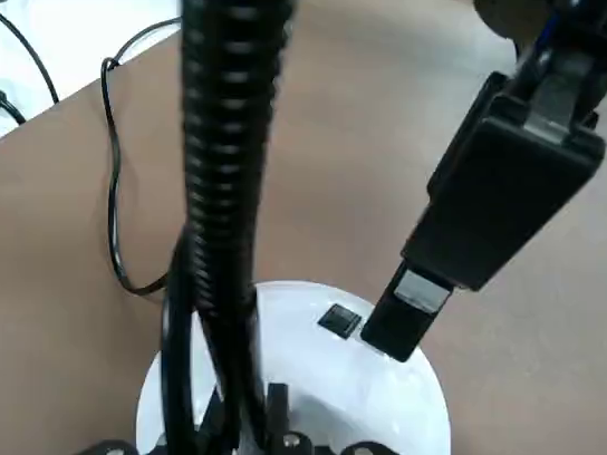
The axial distance from the jaws to the small black switch at (339,321) is 74 mm.
To be aimed dead at the small black switch at (339,321), I should move in my camera view up.
Relative to my fingers, the small black switch at (339,321) is on my right.
